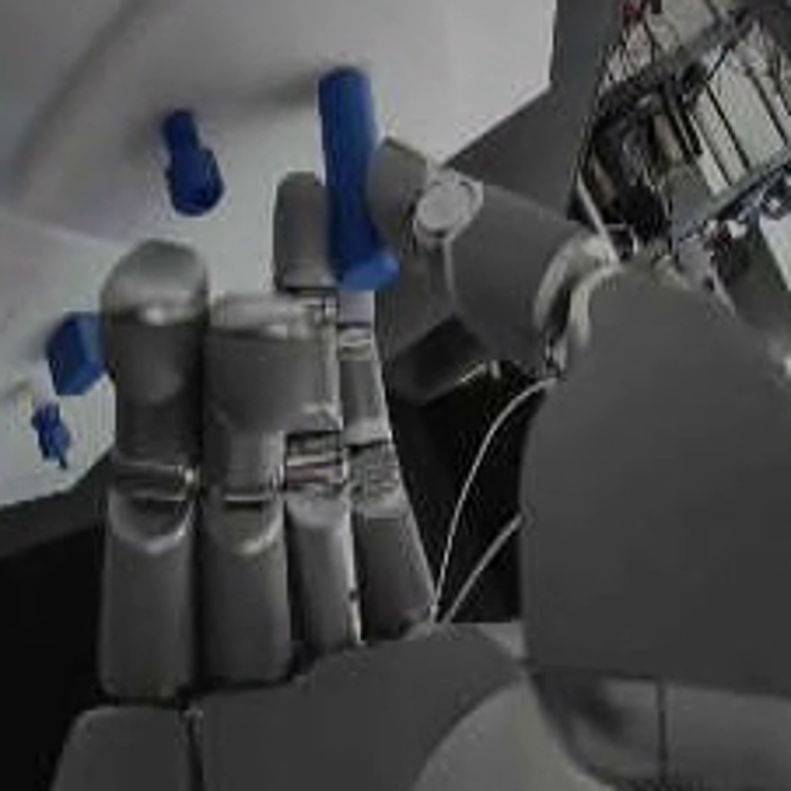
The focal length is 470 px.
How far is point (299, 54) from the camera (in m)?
0.111
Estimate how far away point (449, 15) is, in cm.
13.5
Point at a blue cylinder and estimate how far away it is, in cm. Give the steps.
Position in the image: (194, 176)
Edge pixels: (177, 114), (202, 213)
Apparent size = sqrt((202 - 177)^2 + (213 - 114)^2) = 102 px
Physical size: about 2.2 cm
Depth = focal length * physical size / apparent size = 470 * 2.2 / 102 = 10.1 cm
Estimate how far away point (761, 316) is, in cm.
112.7
